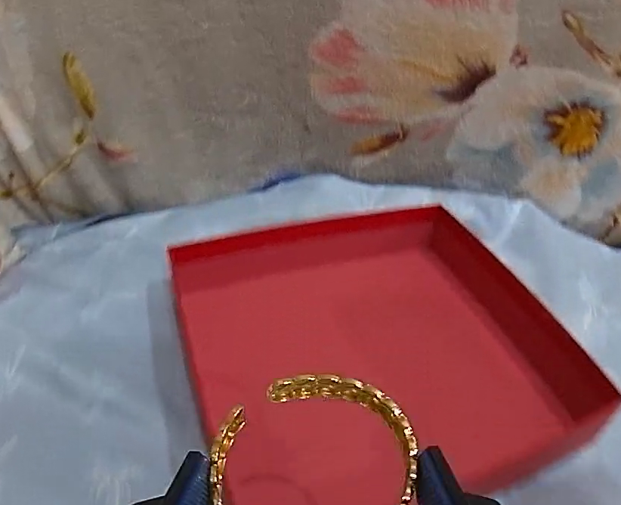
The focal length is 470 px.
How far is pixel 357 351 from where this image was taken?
1.069 ft

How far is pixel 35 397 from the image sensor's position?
271 mm

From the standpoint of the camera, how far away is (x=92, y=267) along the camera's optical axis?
0.384m

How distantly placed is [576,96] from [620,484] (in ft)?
1.110

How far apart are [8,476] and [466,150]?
0.468 metres

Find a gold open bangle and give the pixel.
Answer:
[316, 472]

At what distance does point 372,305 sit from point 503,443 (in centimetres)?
14.9

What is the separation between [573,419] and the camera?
0.275m

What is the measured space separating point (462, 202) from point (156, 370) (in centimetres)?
32.1

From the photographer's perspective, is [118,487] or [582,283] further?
[582,283]

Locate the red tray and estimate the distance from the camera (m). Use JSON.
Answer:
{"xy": [461, 270], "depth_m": 0.395}

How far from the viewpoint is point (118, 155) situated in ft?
1.436

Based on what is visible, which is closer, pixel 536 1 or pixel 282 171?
pixel 536 1

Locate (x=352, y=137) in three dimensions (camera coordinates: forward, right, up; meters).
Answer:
(0.435, 0.039, 0.110)

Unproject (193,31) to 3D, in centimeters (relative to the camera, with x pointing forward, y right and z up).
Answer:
(36.6, -10.0, 19.7)

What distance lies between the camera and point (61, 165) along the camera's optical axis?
442 millimetres

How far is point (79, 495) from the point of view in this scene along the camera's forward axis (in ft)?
0.702

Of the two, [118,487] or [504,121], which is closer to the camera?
[118,487]

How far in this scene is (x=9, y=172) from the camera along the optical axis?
17.68 inches
